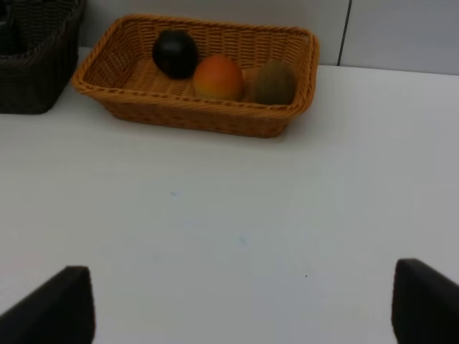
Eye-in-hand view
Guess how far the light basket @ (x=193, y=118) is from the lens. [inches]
21.1 in.
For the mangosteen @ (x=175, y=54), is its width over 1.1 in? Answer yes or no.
Yes.
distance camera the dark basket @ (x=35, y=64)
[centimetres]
52.7 cm, roughly.
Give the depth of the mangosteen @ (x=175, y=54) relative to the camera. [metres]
Approximately 0.595 m.
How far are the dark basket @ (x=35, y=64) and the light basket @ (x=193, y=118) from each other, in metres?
Somewhere around 0.198 m.
